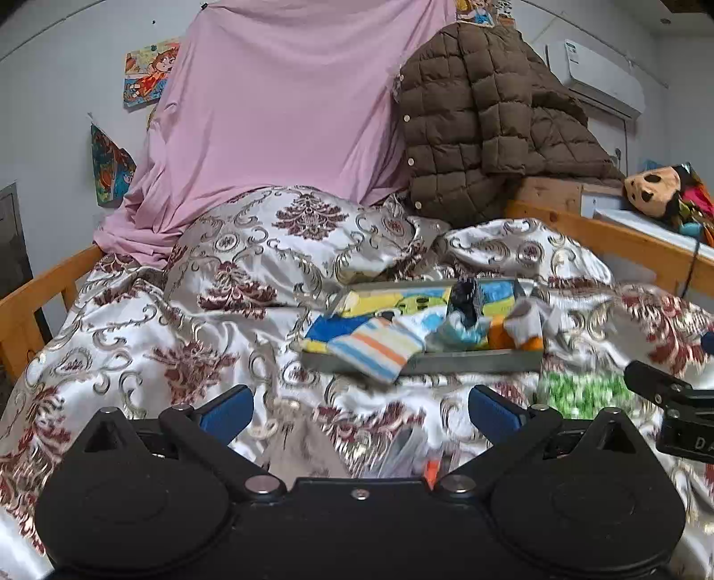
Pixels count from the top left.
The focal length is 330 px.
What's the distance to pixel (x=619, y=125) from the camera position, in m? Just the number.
1.404
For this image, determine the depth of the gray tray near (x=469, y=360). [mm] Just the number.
430
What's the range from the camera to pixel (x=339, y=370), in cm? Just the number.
49.2
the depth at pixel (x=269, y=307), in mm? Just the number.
628
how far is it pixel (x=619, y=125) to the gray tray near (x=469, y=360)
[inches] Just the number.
86.1
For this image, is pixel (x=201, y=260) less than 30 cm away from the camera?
no
